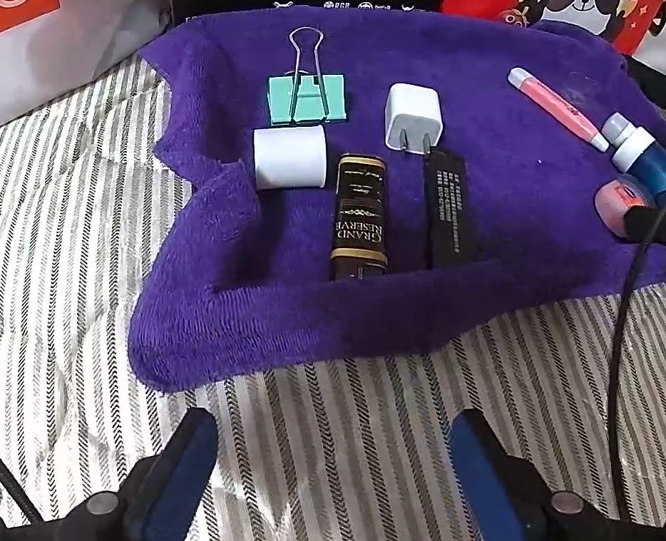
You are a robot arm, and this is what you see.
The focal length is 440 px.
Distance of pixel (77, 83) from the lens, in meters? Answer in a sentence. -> In camera coordinates, pixel (77, 83) has a depth of 0.24 meters.
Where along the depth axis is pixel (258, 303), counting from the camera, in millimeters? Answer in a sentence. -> The estimated depth of pixel (258, 303) from the camera is 137 millimeters.
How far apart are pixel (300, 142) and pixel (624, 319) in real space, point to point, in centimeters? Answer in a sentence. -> Going straight from pixel (300, 142) to pixel (624, 319) covers 19 centimeters.
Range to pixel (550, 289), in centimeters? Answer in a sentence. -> The depth of pixel (550, 289) is 18 centimeters.
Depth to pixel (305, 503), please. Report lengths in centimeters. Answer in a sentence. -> In camera coordinates, pixel (305, 503) has a depth of 14 centimeters.
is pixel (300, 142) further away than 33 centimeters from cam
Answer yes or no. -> no
